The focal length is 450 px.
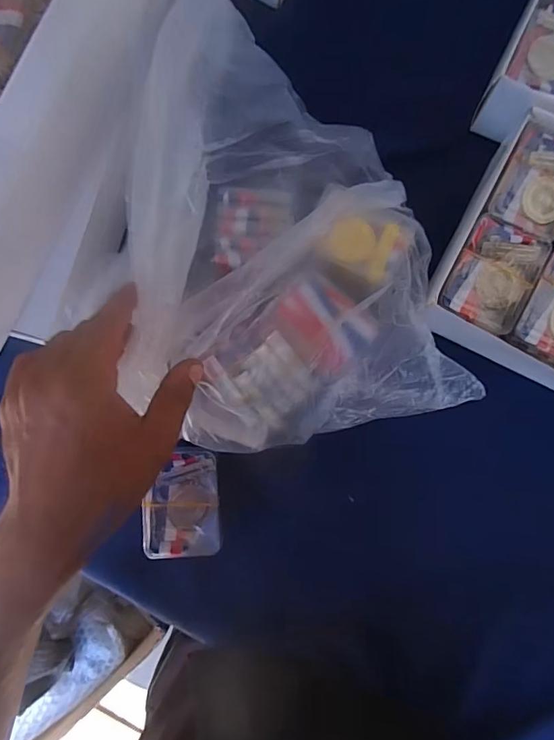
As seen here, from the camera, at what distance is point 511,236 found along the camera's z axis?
0.333 metres

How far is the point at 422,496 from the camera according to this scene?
411 millimetres

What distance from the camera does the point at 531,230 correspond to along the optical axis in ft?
1.117

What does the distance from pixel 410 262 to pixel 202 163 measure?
0.163m

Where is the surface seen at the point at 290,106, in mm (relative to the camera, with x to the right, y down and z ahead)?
(10, -188, 324)

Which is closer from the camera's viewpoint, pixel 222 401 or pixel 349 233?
pixel 222 401

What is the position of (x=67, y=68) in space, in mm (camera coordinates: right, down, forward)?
(-132, -189, 282)

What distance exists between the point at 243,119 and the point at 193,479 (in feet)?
0.852

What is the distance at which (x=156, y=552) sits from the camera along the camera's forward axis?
1.108ft

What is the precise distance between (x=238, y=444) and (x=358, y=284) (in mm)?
147

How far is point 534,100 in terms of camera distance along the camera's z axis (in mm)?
337

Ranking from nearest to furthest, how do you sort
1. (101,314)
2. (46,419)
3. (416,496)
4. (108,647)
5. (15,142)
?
(46,419) < (101,314) < (15,142) < (416,496) < (108,647)

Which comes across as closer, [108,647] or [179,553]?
[179,553]

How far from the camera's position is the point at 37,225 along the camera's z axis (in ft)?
1.018

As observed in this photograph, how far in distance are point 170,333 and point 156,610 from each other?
0.800 ft

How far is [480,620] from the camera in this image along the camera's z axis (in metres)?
0.376

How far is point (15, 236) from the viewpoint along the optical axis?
298mm

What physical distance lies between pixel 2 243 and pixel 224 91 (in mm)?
179

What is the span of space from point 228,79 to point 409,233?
166 mm

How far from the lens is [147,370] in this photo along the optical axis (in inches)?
10.79

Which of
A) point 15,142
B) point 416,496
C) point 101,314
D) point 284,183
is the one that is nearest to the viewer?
point 101,314

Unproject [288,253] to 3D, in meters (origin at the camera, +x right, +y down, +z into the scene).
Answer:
(0.007, -0.075, 0.291)

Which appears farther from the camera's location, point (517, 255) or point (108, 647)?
point (108, 647)
